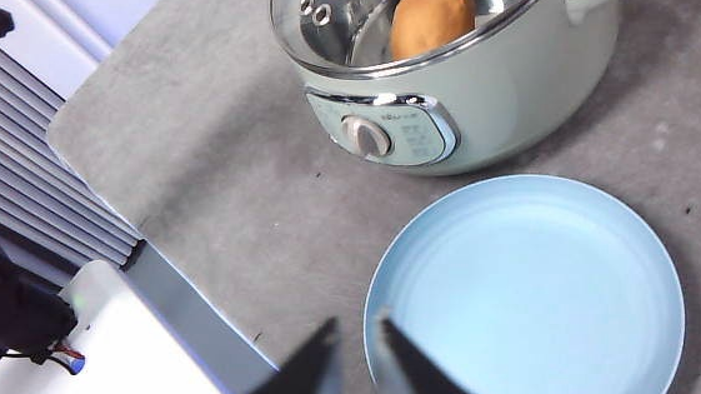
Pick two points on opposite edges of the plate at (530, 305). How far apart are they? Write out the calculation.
True size ≈ 19.9 cm
Opposite edges: (387, 250), (682, 353)
Size in pixels = √((682 − 387)² + (353 − 250)²) = 312 px
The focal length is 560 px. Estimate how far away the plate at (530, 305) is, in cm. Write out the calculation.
Distance from the camera = focal length × true size / size in pixels = 560 × 19.9 / 312 = 35.7 cm
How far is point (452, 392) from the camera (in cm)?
9.5
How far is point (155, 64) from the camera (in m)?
0.756
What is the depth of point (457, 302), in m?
0.401
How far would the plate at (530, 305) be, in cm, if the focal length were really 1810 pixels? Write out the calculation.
Distance from the camera = focal length × true size / size in pixels = 1810 × 19.9 / 312 = 115.4 cm
